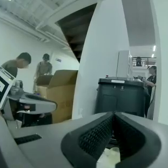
The range from the camera to pixel (x=135, y=25) is 3.29 metres.
The range from the camera to pixel (x=121, y=9) is 1.62 metres.
The range from the camera to pixel (x=114, y=74) is 1.74 metres.
The range from the camera to pixel (x=160, y=3) is 0.26 metres.
